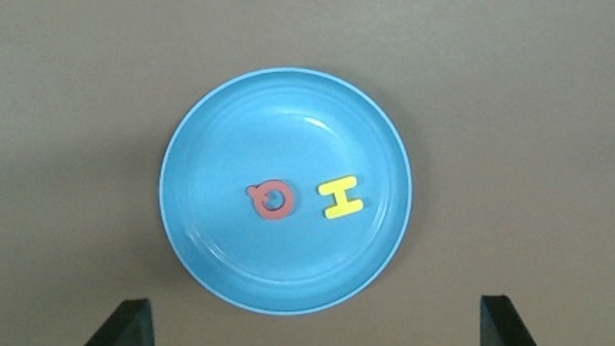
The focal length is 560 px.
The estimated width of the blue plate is 0.197 m.
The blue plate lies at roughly 0.455 m from the camera.
